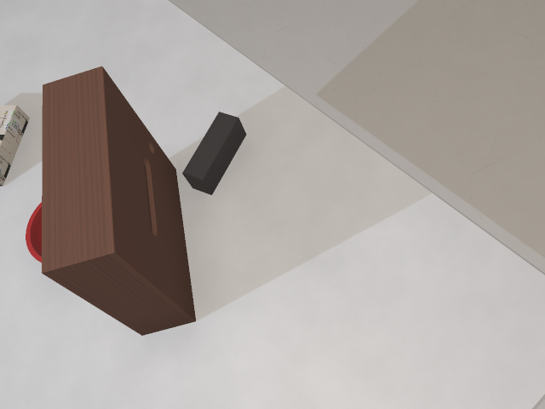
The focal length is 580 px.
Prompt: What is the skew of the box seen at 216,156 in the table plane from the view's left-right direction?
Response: 63°

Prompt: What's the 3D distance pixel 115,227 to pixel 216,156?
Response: 0.16 metres

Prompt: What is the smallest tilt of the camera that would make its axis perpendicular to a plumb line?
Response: 60°

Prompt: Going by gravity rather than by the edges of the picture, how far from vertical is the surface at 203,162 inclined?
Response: 90°

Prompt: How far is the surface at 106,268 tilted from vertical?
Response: 0°

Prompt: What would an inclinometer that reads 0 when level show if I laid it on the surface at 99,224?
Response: 0°

